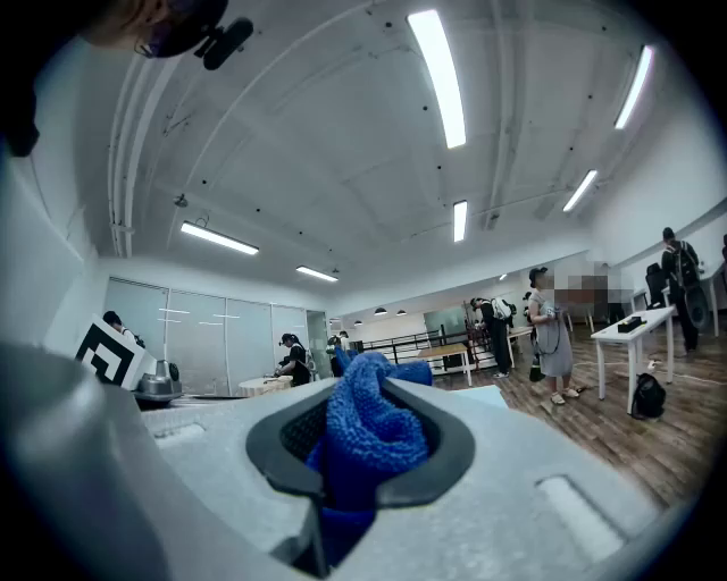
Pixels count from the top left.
> Tell me whether the surface at <365, 267> is closer to the camera than the surface at <485, 182>.
nope
> Can you estimate how far the surface at <365, 267> is from the surface at <324, 312>?
approx. 1.91 m
> i need the depth for the surface at <316, 284>
approx. 5.24 m
> please estimate depth for the surface at <479, 199>
approx. 2.87 m
> Of the surface at <323, 205> and the surface at <270, 169>, which lies nearer to the camera?
the surface at <270, 169>
> Is the surface at <324, 312> more than 4 m from where the picture was taken?
yep
